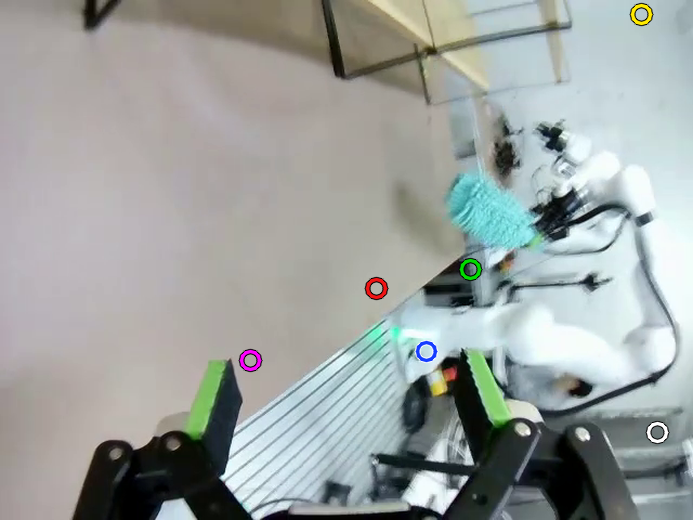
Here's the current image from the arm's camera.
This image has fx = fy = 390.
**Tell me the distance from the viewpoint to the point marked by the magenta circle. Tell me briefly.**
Roughly 40.1cm.

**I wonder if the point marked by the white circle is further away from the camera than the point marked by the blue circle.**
Yes.

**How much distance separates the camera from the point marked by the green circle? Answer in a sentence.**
The depth is 197.4cm.

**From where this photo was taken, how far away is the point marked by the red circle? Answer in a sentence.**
The point marked by the red circle sits about 64.0cm away.

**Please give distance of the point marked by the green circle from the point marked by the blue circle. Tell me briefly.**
107.0cm or so.

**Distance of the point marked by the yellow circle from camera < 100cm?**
No.

